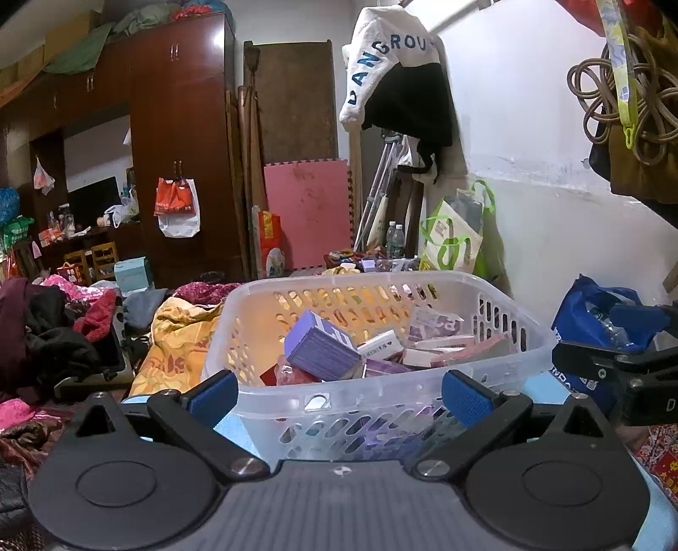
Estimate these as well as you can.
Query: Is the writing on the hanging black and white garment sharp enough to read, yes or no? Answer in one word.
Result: Yes
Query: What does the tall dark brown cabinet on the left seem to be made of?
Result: It seems to be made of wood.
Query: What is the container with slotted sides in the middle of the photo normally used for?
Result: It is normally used for holding, storing or carrying things.
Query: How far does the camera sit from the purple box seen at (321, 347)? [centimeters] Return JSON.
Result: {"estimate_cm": 26.6}
